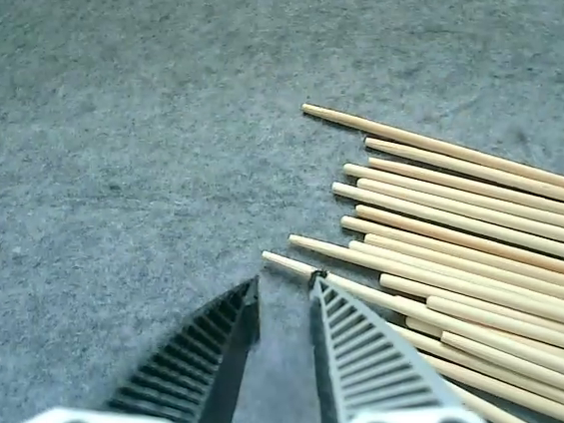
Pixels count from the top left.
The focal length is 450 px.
What's the depth of the surface at column 115, row 183 in this frame?
About 0.248 metres.
Find the depth of the surface at column 469, row 88.
The surface at column 469, row 88 sits about 0.245 metres away.
From where this photo was taken, how far away is the surface at column 495, row 346?
I'd say 0.178 metres.
what depth is the surface at column 249, row 47 at
I'd say 0.281 metres.
Is the surface at column 146, row 44 nearer the camera than the surface at column 545, row 310, or is it the reverse?
The surface at column 545, row 310 is nearer the lens.
What distance separates the surface at column 502, row 309 from the camera?
It's 0.186 metres away.
Using depth, how far is the surface at column 249, row 47 from the surface at column 502, row 309?
The distance is about 0.204 metres.
